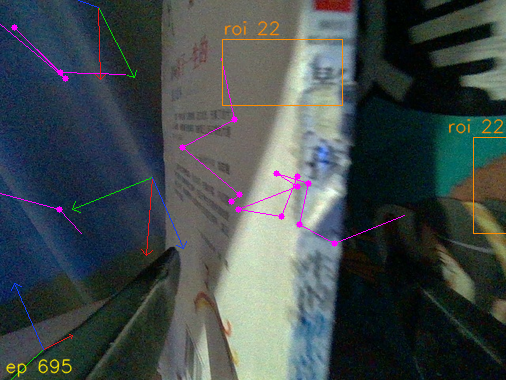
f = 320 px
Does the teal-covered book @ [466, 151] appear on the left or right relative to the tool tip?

Right, that's it.

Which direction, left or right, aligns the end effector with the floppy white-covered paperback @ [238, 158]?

Left for the floppy white-covered paperback @ [238, 158].

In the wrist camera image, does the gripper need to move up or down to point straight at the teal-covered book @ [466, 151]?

That's a move up.

